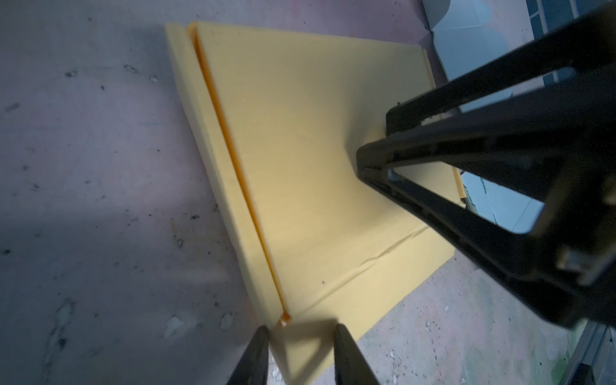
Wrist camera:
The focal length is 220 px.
(1) How far away does the spot at pixel (201, 349) sit from the point where this was shot?
Solution: 101 mm
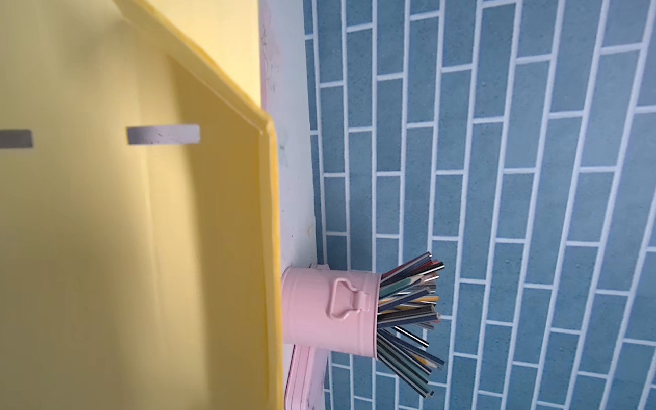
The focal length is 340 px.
(2) How far away does the spot at pixel (482, 178) sit from the point where this was shot?
Solution: 523 mm
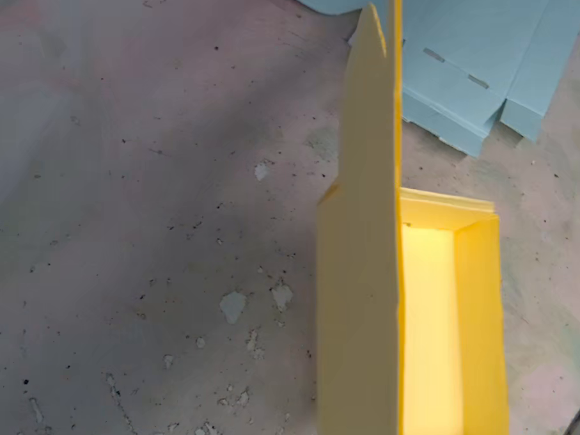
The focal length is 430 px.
(3) How far away does the spot at pixel (55, 13) sit from the point where this was shot?
Solution: 415 mm
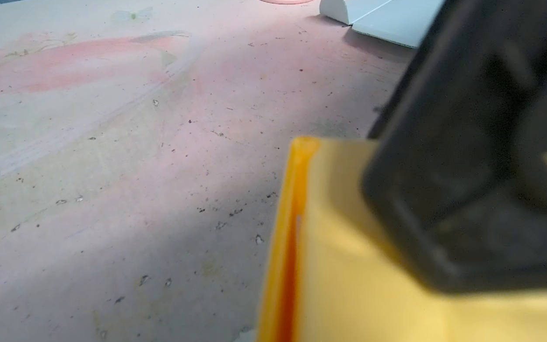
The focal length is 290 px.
(4) How far away does the spot at pixel (330, 14) sit from the point where this was shot?
Solution: 308 mm
